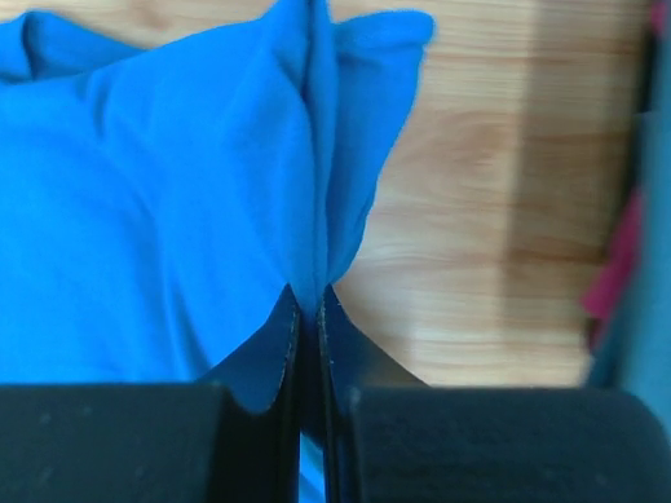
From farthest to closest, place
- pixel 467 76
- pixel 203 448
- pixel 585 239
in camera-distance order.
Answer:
pixel 585 239
pixel 467 76
pixel 203 448

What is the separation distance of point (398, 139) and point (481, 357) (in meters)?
0.122

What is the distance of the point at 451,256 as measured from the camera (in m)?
0.256

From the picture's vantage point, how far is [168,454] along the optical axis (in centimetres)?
3.1

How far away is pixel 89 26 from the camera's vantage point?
0.702 ft

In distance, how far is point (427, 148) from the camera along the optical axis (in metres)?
0.245

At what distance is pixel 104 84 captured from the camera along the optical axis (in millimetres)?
206

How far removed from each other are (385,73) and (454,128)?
0.152 ft

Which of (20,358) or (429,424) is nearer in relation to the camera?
(429,424)

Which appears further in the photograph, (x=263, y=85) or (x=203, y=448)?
(x=263, y=85)

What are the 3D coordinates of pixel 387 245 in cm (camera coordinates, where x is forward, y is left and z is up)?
(25.1, -2.6, 0.3)

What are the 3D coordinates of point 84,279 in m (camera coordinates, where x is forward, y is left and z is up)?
(0.217, 0.111, -0.013)

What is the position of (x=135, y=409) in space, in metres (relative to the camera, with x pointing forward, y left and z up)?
(0.033, 0.013, -0.010)

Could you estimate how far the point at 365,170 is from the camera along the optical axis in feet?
0.735

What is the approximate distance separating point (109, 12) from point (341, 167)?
0.126 metres

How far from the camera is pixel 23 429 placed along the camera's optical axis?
0.104 feet

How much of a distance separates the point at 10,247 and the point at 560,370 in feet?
0.914

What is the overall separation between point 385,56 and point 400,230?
8.3 centimetres

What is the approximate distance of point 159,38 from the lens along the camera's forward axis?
0.219 metres

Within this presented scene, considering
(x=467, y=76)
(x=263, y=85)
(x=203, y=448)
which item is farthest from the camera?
(x=467, y=76)

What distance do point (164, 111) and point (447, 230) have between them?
0.476 feet

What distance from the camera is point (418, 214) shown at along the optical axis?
0.250 m
